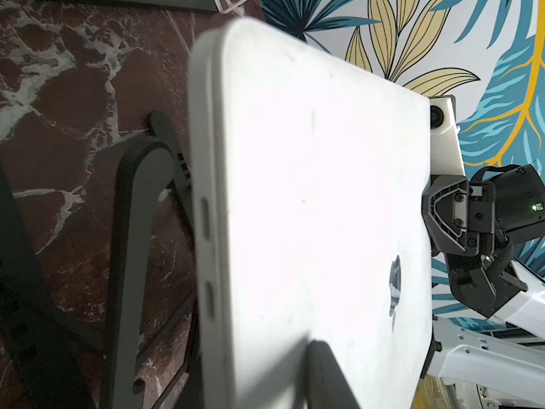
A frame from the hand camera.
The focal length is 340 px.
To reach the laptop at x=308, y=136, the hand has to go right.
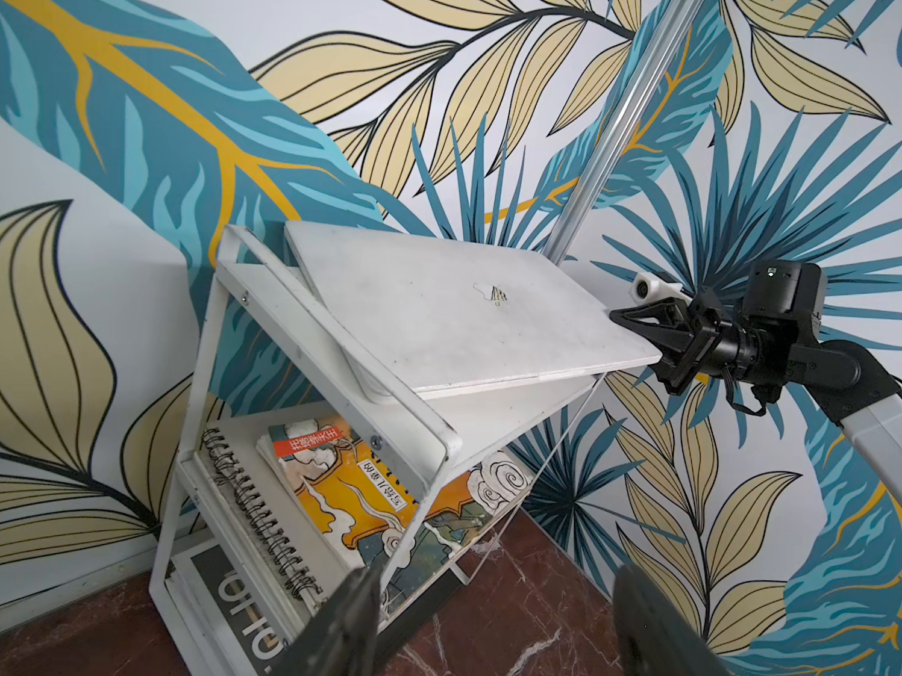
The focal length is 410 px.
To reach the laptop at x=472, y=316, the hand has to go left.
